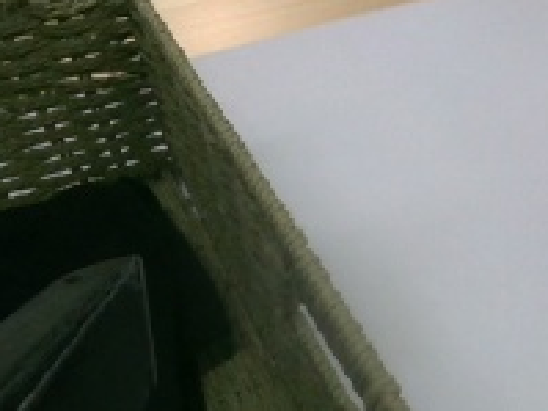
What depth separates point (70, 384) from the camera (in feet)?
0.245

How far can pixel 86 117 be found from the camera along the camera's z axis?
295 mm

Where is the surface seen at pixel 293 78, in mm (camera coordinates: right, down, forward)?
(14, -83, 400)

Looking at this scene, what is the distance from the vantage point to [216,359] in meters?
0.272

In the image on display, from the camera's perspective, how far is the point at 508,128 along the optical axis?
379 millimetres

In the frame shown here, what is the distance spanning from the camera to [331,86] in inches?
15.63

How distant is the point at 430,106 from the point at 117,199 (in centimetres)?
20.6

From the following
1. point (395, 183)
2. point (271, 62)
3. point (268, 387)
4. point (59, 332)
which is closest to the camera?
point (59, 332)

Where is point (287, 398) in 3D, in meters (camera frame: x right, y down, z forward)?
(0.006, 0.085, 0.260)

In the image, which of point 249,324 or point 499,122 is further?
point 499,122

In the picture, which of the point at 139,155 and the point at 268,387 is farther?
the point at 139,155

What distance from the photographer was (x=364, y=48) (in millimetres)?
422

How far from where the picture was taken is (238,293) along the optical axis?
29.4 centimetres

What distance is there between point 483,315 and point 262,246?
5.89 inches

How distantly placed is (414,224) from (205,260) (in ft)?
0.382

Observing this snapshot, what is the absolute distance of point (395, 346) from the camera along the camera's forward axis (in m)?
0.284

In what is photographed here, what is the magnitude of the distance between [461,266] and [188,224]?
0.479 feet

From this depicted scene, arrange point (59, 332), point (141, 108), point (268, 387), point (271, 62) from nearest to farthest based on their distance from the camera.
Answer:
1. point (59, 332)
2. point (268, 387)
3. point (141, 108)
4. point (271, 62)

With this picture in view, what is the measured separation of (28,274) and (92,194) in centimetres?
5.1

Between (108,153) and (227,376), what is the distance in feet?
0.426

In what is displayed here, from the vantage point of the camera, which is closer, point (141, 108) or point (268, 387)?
point (268, 387)

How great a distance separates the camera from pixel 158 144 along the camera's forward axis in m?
0.327

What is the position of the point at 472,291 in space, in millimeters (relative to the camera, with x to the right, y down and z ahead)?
(105, 45, 304)
